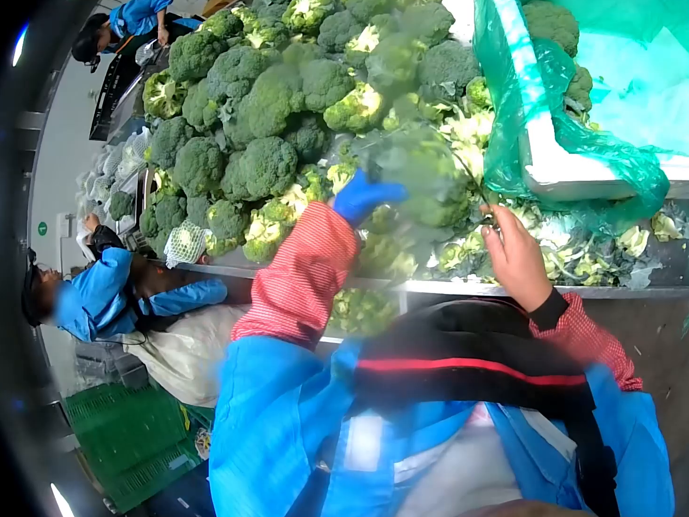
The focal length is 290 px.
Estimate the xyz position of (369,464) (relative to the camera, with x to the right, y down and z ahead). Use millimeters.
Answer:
(9, 133, 154)

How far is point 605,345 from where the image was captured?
0.23 m

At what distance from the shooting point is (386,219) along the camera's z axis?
0.54 m

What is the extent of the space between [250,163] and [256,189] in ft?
0.17

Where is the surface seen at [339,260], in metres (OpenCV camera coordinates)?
(-0.007, 0.002, 0.399)

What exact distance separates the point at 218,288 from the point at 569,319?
1.27m

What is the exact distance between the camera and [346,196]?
38.8 cm

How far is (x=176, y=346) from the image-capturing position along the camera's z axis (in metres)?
1.06

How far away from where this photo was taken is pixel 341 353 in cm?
28.7

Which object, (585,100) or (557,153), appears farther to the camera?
(585,100)

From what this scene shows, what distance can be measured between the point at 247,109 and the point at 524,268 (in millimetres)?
519

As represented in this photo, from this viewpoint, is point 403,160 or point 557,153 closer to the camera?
point 557,153

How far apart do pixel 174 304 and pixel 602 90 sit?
147.1 cm

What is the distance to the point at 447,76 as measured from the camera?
17.70 inches

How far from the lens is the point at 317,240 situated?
38.6 centimetres

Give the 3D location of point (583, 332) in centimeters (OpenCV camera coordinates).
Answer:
(26.7, 8.9, 24.0)

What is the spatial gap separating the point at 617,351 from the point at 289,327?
1.370 feet

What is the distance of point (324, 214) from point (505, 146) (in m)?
0.25

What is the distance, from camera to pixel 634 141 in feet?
0.91

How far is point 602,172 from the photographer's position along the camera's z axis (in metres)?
0.20
